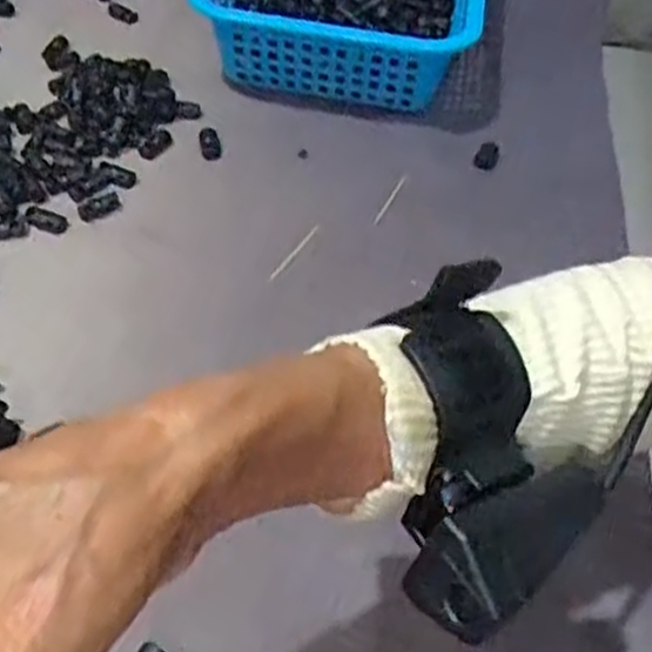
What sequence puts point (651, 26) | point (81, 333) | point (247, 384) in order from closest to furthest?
point (247, 384) → point (81, 333) → point (651, 26)

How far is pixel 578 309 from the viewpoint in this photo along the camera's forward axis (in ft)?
0.92

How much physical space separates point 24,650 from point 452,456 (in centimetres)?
13.3

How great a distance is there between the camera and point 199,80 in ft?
2.20

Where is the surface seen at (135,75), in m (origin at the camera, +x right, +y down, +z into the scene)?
(-0.148, -0.195, 0.631)

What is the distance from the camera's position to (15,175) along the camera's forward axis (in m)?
0.56

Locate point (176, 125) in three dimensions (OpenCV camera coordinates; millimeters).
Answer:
(-111, -150, 606)

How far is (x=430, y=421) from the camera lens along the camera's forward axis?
0.24 meters

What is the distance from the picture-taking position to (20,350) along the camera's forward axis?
469 millimetres

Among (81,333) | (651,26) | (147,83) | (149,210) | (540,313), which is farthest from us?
(651,26)

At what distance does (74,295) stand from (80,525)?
0.35m

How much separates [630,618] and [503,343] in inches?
8.15

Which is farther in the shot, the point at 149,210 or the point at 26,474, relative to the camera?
the point at 149,210

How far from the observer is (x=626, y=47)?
185.6 centimetres

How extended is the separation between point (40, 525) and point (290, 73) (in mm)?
512

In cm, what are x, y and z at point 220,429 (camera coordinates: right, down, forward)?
(-2.6, 2.5, 20.1)

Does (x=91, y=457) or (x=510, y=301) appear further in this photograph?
(x=510, y=301)

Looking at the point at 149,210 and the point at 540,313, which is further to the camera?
the point at 149,210

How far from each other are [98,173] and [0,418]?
0.21 meters

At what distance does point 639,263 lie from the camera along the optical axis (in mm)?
307

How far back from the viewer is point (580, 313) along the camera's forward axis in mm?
280

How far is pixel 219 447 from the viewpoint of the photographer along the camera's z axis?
0.20m

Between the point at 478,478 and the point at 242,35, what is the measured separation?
0.45m
